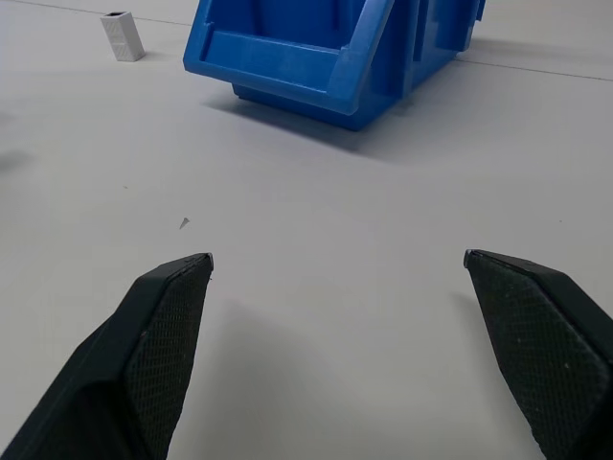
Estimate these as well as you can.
distance the spot at pixel x=321, y=393 and the spot at pixel x=210, y=122
I need it in millimetres. Tell me briefly. The Euclidean distance from the spot at pixel x=321, y=393 to the spot at pixel x=210, y=122 measures 182mm.
Estimate depth: the spot at pixel x=359, y=35. I need it in millimetres. Tell me briefly. The spot at pixel x=359, y=35 sits 169mm from the camera.
Does the spot at pixel x=210, y=122 appear deeper in the image than the spot at pixel x=321, y=393? Yes.
distance from camera to the spot at pixel x=217, y=120 in millimetres? Tell me briefly. The estimated depth of the spot at pixel x=217, y=120 from the camera is 233mm.
